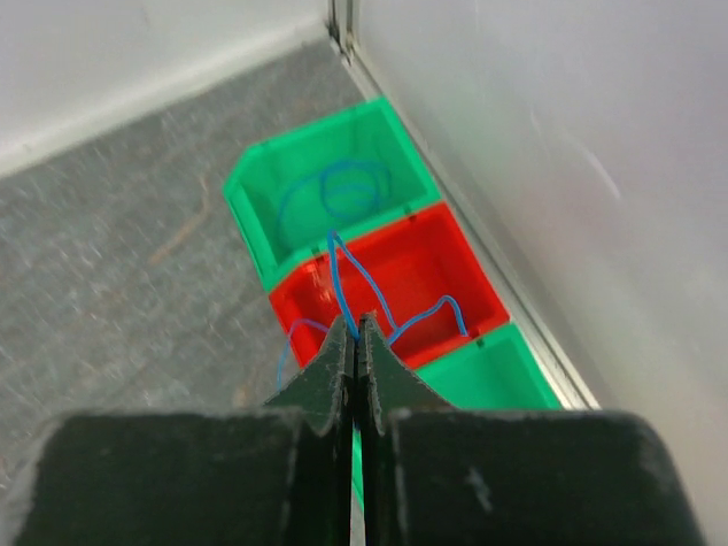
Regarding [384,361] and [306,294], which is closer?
[384,361]

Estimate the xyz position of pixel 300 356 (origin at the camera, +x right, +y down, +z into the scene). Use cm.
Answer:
(-5.7, 7.5, 40.3)

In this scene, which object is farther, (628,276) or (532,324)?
(532,324)

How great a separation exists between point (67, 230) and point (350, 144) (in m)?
0.31

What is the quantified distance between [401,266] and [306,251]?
11.6cm

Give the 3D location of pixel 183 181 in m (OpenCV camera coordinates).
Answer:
(-0.197, -0.100, 0.485)

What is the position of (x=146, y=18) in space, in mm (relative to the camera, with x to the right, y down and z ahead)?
(-220, -257, 448)

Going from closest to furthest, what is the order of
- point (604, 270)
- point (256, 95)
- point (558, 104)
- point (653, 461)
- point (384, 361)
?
point (653, 461), point (384, 361), point (558, 104), point (604, 270), point (256, 95)

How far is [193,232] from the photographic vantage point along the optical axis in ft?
1.54

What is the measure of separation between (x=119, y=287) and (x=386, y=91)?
0.38m

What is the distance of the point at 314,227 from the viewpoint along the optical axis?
0.48 meters

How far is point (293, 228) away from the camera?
475 mm

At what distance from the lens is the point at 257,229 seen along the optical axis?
428mm

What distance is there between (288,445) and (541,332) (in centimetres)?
49.8

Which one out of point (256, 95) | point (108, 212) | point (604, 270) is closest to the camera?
point (604, 270)

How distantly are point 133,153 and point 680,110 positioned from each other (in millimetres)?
497

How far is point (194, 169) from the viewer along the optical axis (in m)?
0.49

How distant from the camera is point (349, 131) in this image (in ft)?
1.46

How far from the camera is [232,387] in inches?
16.82

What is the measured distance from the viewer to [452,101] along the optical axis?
17.84 inches

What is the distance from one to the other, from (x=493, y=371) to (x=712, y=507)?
0.696ft

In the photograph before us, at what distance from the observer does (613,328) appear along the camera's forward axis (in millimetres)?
390

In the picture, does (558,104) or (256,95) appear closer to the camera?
(558,104)
